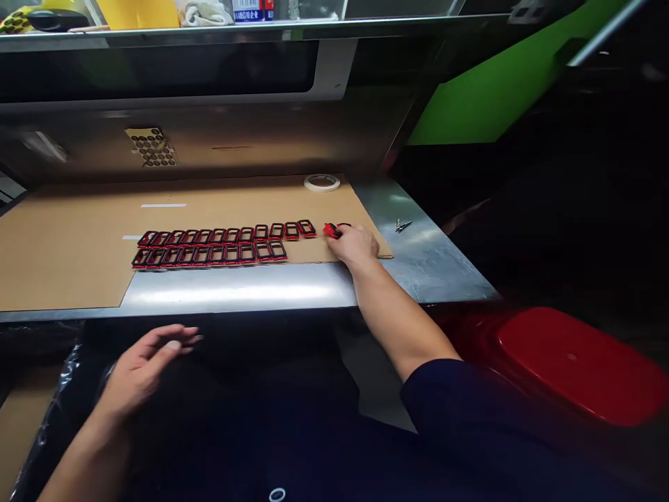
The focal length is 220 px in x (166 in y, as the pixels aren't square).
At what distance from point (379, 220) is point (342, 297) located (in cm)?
29.5

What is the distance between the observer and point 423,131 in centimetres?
64.8

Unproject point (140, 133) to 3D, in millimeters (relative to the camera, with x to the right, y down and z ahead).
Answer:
(-480, -401, 430)

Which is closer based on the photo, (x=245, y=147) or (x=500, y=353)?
(x=245, y=147)

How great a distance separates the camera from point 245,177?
65.3cm

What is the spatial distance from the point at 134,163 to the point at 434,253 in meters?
0.85

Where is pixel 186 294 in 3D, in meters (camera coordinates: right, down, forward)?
(-0.276, 0.113, 0.363)

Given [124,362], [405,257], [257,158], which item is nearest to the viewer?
[124,362]

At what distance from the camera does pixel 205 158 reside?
552 mm

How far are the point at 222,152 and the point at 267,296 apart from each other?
55.1 cm

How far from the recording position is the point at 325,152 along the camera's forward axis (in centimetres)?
65.8

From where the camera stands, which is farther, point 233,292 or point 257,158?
point 257,158

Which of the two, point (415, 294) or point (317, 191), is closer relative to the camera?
point (415, 294)

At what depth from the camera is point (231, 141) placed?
55.4 cm

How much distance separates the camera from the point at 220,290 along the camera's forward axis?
1.263 ft

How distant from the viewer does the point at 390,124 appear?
0.62 meters

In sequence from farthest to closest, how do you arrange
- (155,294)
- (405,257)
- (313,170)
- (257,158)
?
1. (313,170)
2. (257,158)
3. (405,257)
4. (155,294)

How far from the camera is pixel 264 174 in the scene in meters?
0.65

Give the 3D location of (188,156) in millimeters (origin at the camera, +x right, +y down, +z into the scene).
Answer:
(-411, -364, 535)

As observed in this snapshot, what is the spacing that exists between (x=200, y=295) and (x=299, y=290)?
0.19m

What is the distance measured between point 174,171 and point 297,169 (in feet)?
1.24

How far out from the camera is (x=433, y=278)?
52.0 cm

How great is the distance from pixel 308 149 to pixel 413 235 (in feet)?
1.40
